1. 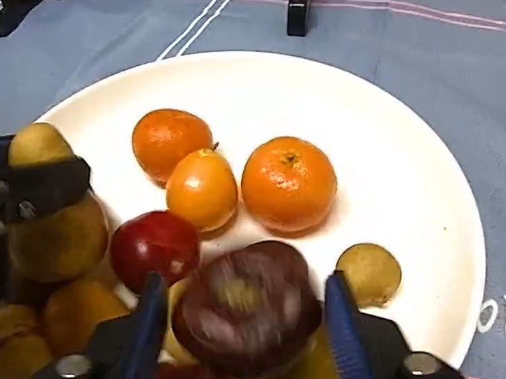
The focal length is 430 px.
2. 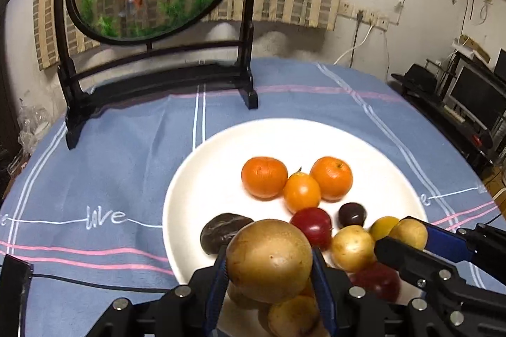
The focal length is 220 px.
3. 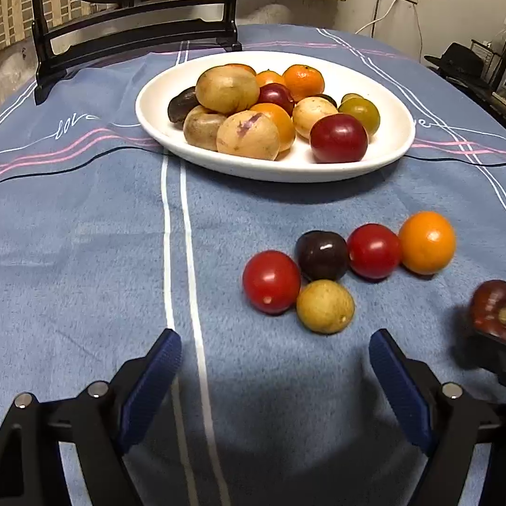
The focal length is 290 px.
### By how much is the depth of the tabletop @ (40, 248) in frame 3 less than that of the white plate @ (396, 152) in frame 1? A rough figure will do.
3 inches

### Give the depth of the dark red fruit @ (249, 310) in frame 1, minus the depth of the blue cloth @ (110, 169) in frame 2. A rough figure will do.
-4 inches

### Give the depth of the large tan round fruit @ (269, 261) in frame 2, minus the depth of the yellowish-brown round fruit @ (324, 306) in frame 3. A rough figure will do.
-1 inch

